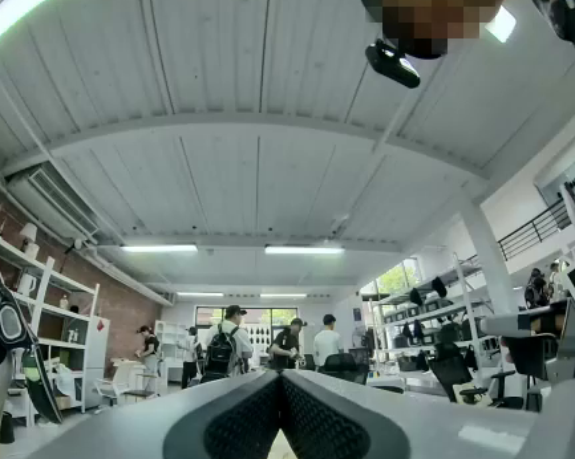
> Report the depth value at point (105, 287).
3.46 meters
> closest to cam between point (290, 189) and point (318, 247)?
point (290, 189)
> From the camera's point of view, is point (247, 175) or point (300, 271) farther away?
point (300, 271)
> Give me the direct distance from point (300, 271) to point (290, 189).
2.82 meters
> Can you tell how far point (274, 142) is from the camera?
2.00 meters
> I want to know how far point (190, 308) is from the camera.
5.99 meters
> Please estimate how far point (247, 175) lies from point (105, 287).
4.23 meters
